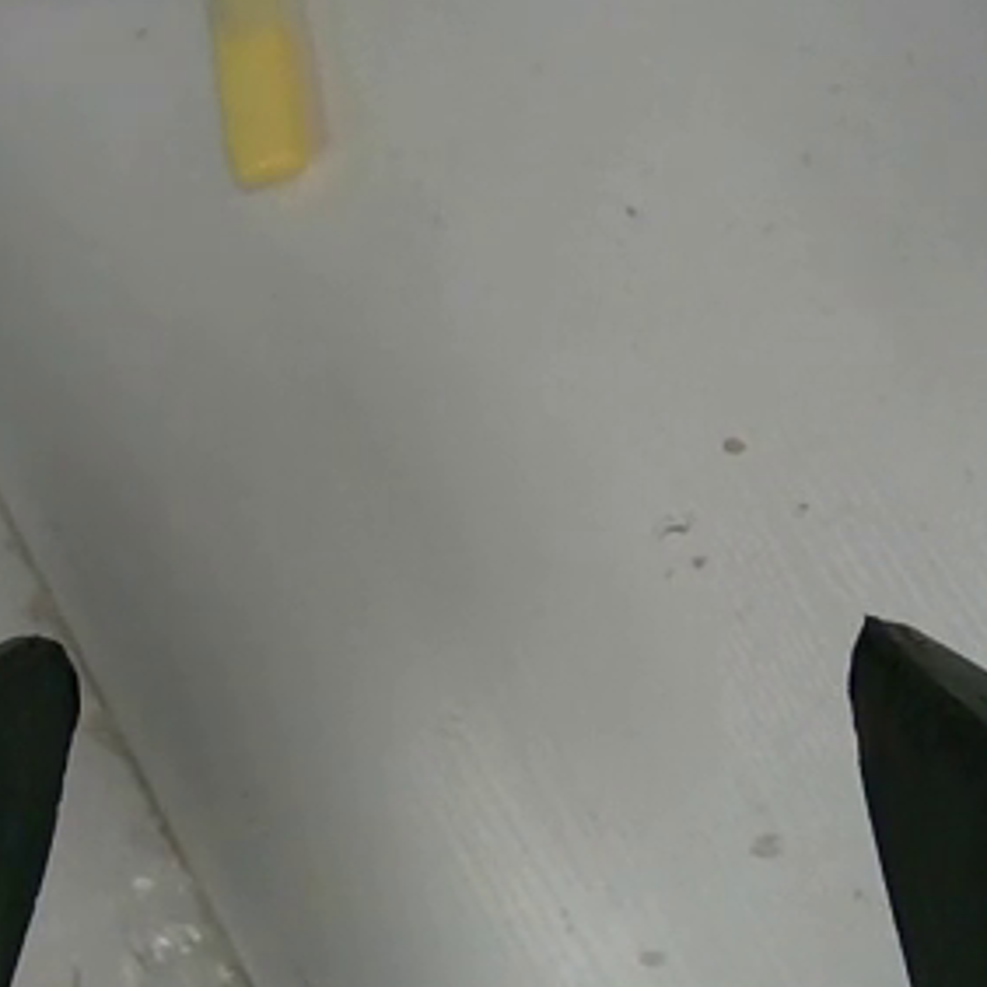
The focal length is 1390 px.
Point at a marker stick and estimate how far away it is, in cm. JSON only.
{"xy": [264, 64], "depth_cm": 40.0}
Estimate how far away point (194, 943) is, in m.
0.421
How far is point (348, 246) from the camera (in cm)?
40.4
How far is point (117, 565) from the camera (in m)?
0.427
